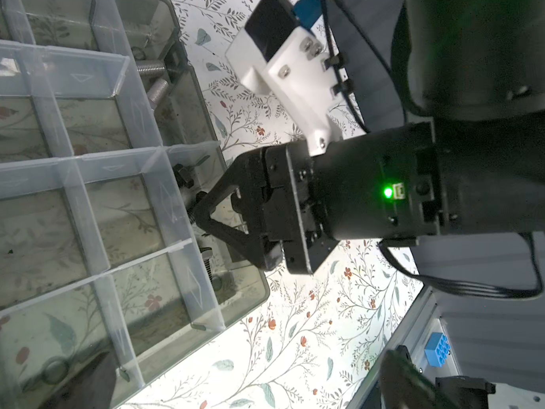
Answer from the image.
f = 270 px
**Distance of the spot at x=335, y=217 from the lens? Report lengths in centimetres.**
16.4 cm

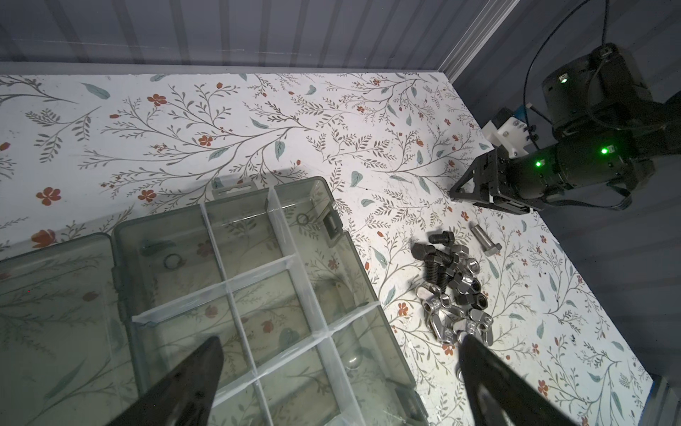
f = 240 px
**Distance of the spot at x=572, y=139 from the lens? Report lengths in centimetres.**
27.2 cm

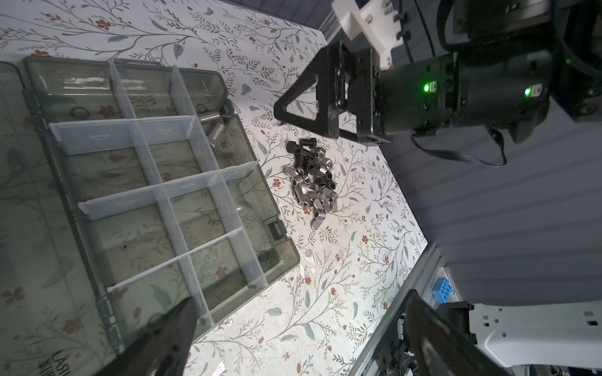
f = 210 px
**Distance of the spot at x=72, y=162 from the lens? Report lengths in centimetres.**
23.0 cm

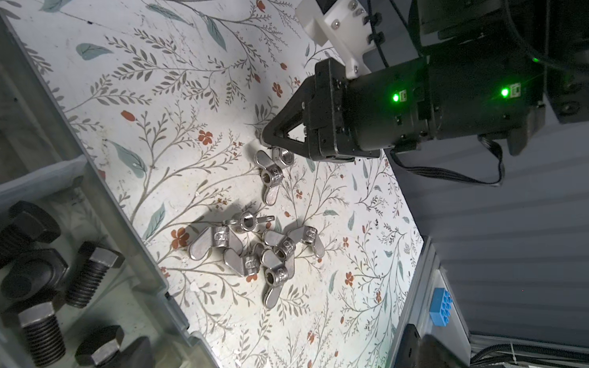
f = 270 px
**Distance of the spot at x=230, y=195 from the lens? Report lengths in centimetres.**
25.4 cm

